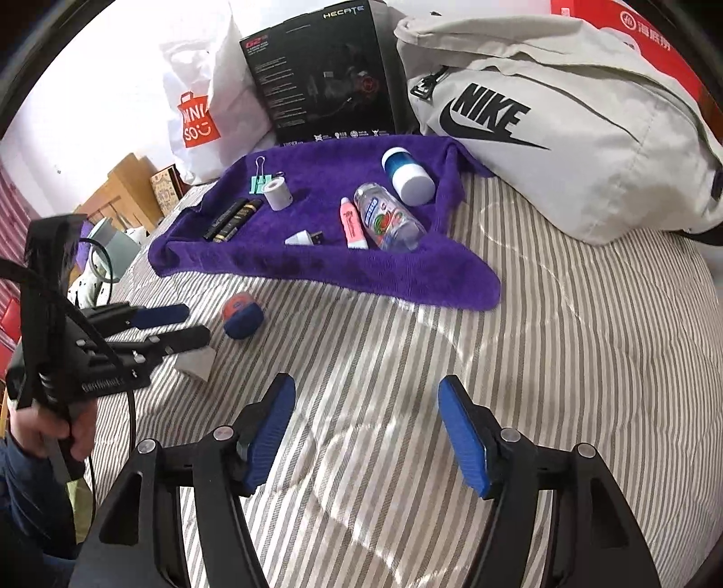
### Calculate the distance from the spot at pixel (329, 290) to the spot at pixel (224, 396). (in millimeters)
Looks like 122 millimetres.

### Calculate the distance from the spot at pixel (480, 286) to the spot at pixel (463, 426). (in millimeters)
Looks like 122 millimetres.

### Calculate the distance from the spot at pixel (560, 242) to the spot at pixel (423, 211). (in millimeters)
Looks like 135 millimetres.

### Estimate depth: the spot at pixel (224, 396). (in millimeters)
Approximately 190 millimetres.

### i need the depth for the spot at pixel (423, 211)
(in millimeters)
About 251 millimetres.

